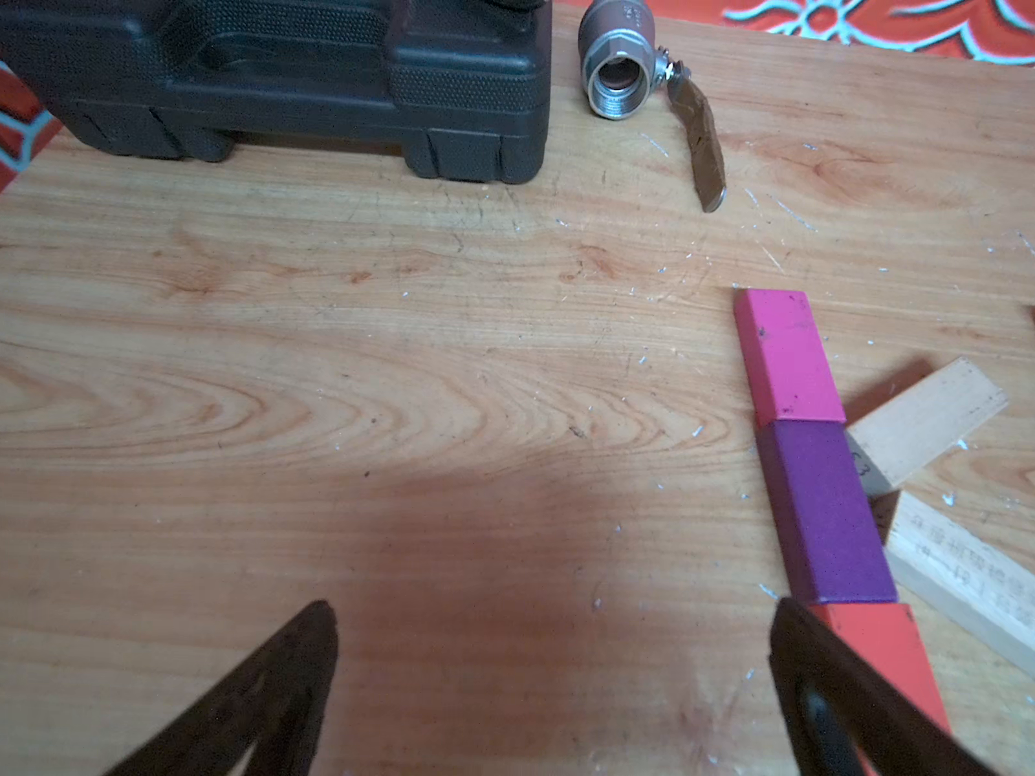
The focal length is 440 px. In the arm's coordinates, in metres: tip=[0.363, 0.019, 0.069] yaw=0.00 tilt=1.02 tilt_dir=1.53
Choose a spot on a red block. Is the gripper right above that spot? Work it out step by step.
Red block: pixel (887, 645)
Spot straight below the gripper: (542, 633)
Error right in the image ≈ 0.106 m
Error up in the image ≈ -0.004 m
Image right, in the arm's axes = (cos(yaw), sin(yaw)) = (cos(0.00), sin(0.00)) = (1.000, 0.000)
Image up, in the arm's axes = (-sin(yaw), cos(yaw)) = (0.000, 1.000)
Move = error right × image right + error up × image up = 0.106 × (1.000, 0.000) + (-0.004) × (0.000, 1.000) = (0.106, -0.004) m
Target = tip + move = (0.363, 0.019) + (0.106, -0.004) = (0.469, 0.015) m
Length of the move = √(0.106² + (-0.004)²) = 0.106 m
Lined up (within 0.02 m)? 0.106 ≥ 0.02, so no
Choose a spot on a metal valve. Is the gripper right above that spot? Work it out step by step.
Metal valve: pixel (621, 63)
Spot straight below the gripper: (542, 633)
Error right in the image ≈ 0.042 m
Error up in the image ≈ 0.278 m
Image right, in the arm's axes = (cos(yaw), sin(yaw)) = (cos(0.00), sin(0.00)) = (1.000, 0.000)
Image up, in the arm's axes = (-sin(yaw), cos(yaw)) = (0.000, 1.000)
Move = error right × image right + error up × image up = 0.042 × (1.000, 0.000) + 0.278 × (0.000, 1.000) = (0.042, 0.278) m
Target = tip + move = (0.363, 0.019) + (0.042, 0.278) = (0.405, 0.297) m
Length of the move = √(0.042² + 0.278²) = 0.281 m
Lined up (within 0.02 m)? 0.281 ≥ 0.02, so no
